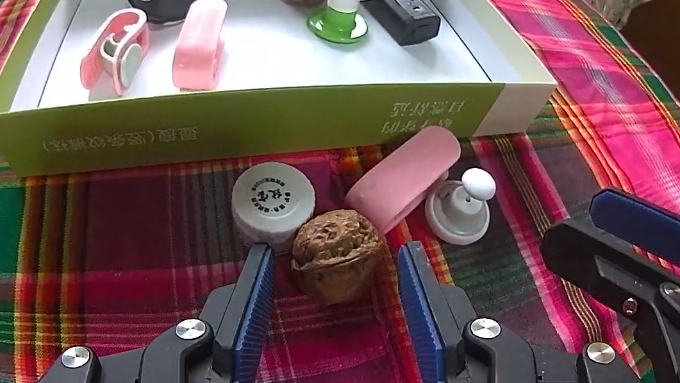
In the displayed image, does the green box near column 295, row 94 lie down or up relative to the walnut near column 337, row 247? up
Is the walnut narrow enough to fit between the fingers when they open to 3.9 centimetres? yep
